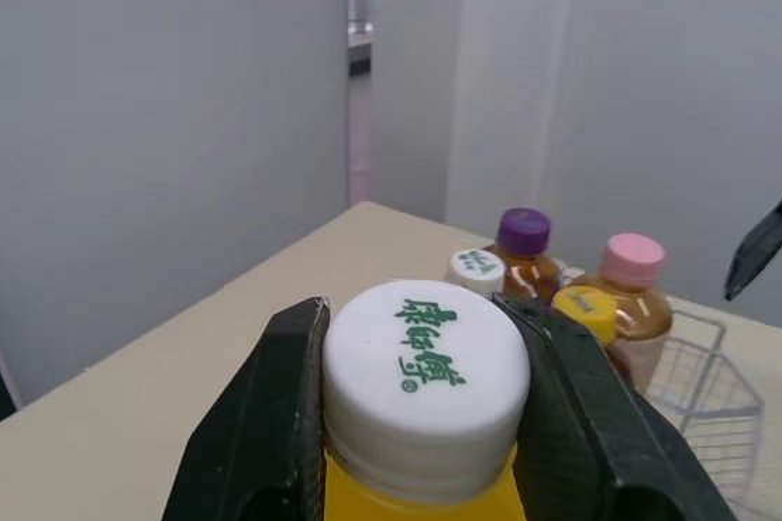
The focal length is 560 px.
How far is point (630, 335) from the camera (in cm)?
30.4
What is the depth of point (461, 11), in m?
0.85
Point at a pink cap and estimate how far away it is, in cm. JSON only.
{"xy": [633, 256], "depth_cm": 30.0}
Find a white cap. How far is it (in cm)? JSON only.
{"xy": [426, 363], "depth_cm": 7.9}
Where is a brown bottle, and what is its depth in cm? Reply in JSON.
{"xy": [533, 275], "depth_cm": 33.4}
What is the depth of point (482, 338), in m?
0.08
